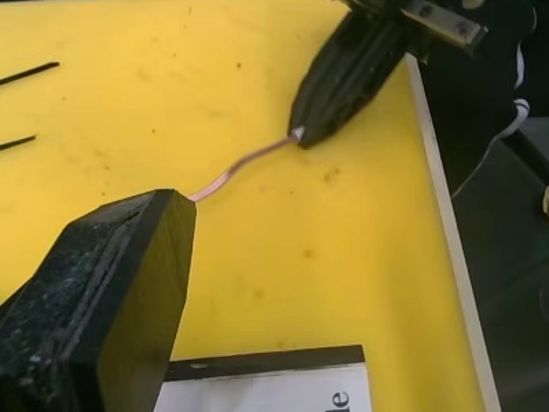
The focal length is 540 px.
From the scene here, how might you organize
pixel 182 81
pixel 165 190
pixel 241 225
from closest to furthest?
pixel 165 190 → pixel 241 225 → pixel 182 81

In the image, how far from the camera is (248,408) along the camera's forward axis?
0.633ft

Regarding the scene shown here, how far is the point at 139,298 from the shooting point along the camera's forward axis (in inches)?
2.85

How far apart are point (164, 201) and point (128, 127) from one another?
0.237m

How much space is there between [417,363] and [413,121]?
0.134 metres

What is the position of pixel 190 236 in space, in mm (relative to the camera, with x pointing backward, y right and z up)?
(-103, -15, -5)

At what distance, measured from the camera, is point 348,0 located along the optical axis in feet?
0.854

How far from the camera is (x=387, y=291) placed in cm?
22.0

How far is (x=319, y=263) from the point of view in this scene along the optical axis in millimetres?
233

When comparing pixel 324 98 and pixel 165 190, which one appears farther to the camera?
pixel 324 98

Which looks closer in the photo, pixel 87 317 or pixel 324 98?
pixel 87 317

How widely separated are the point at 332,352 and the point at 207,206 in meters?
0.095

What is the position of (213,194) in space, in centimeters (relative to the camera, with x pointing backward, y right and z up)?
(-26.7, -2.9, 0.6)

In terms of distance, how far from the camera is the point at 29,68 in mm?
367

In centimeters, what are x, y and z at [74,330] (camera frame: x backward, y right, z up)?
(-6.2, -2.2, -1.3)

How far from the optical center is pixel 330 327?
0.698 ft

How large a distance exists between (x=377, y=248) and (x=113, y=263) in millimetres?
176

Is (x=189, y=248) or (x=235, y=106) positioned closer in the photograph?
(x=189, y=248)

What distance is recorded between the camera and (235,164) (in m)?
0.276

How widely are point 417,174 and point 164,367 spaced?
0.199 meters

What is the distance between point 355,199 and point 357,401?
3.76 inches

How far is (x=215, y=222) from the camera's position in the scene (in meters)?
0.255

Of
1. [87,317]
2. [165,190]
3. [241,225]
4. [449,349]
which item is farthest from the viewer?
[241,225]
